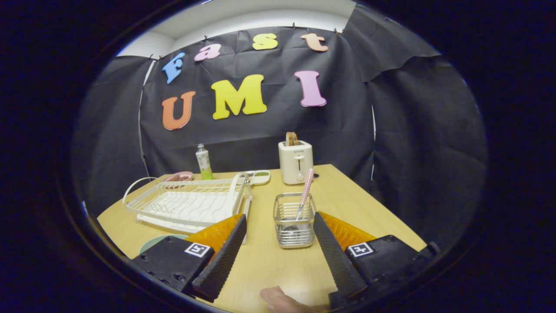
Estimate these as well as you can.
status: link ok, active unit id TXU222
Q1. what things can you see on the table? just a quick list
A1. dish rack, wire basket, toaster, bottle

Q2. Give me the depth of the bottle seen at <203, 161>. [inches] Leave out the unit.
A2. 22.5

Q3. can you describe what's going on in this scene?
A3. a gripper with orange and black fingers is reaching over a light wooden table that holds a dish rack, a wire basket, a bottle and a toaster. behind it, a black cloth backdrop has colourful letters spelling "fast umi". part of a person's hand shows at the bottom edge.

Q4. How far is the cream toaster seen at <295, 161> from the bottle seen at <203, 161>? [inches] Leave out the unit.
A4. 16.2

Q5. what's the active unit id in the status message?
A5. the active unit id is TXU222.

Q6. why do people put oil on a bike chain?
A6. oil cuts down friction and helps keep the chain from rusting.

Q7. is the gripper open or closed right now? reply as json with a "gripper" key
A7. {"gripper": "open"}

